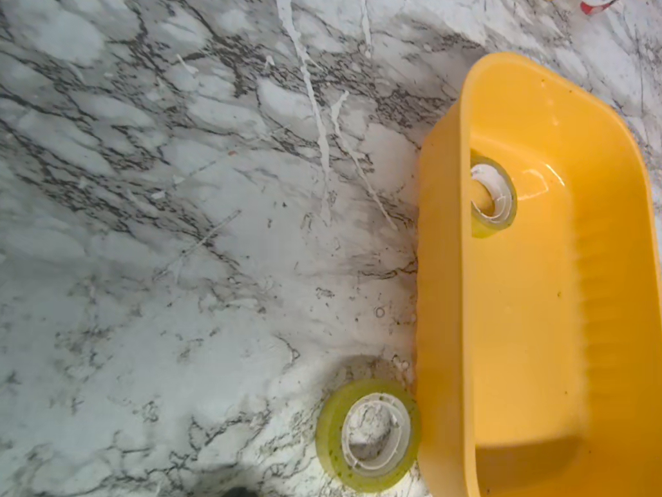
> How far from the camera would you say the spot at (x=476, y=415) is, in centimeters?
I'd estimate 23.3 cm.
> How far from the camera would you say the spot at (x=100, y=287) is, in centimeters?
I'd estimate 19.5 cm.
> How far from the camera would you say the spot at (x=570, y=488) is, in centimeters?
I'd estimate 22.8 cm.
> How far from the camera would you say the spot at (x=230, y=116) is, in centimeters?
I'd estimate 22.6 cm.
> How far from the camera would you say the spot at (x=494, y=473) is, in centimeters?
I'd estimate 23.0 cm.
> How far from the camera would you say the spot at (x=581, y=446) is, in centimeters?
I'd estimate 25.0 cm.
